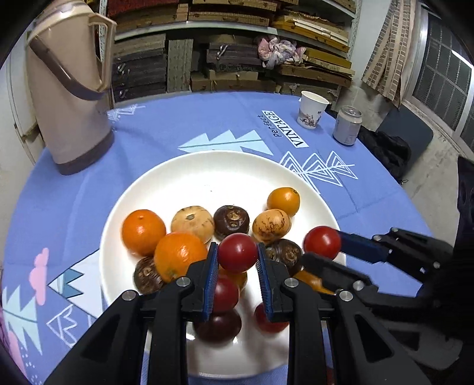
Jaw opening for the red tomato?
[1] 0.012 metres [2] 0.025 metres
[2] 0.025 metres
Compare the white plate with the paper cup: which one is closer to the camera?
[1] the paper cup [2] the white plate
[2] the white plate
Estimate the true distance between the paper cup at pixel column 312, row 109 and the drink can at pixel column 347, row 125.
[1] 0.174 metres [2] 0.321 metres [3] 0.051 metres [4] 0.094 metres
[4] 0.094 metres
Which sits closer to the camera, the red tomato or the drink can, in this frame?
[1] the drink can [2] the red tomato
[2] the red tomato
